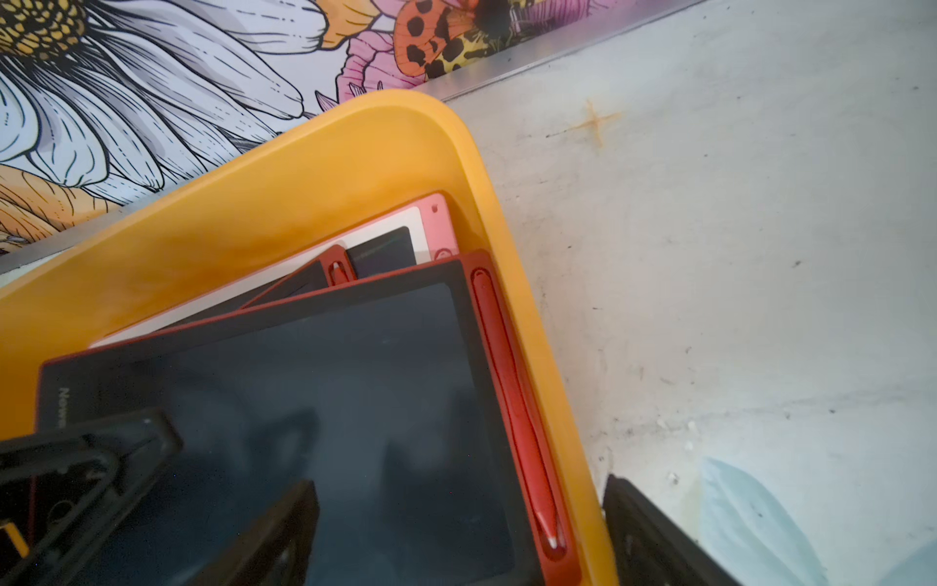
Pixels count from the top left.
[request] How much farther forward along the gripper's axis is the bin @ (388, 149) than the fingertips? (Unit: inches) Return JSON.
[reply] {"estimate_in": 4.8}
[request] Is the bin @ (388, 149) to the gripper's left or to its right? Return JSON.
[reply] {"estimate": "left"}
